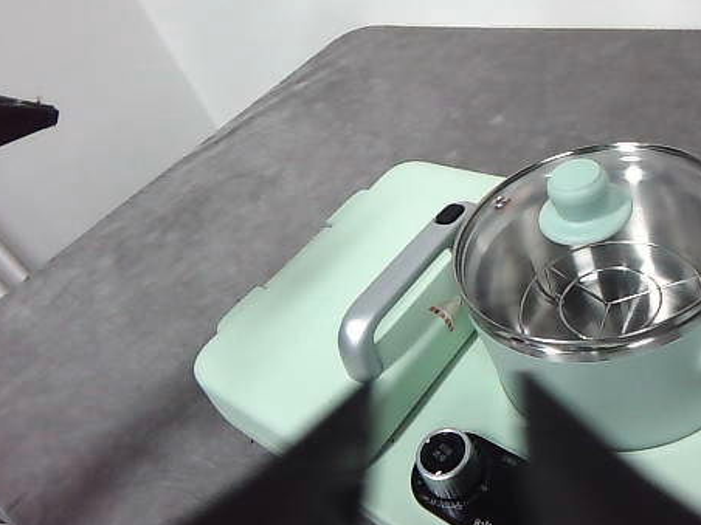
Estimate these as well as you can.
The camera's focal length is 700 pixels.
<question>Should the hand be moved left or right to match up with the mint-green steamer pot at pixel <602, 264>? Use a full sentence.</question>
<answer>The mint-green steamer pot at pixel <602, 264> lies to the gripper's right.</answer>
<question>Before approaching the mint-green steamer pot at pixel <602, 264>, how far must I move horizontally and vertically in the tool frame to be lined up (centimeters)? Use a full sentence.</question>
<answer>The gripper should go 9.1 centimeters to the right and 9.2 centimeters down.</answer>
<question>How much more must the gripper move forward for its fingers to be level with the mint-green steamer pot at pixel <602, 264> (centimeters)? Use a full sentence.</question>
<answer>The mint-green steamer pot at pixel <602, 264> lies ahead of the gripper tips, along the gripper axis, by 26.5 centimeters.</answer>
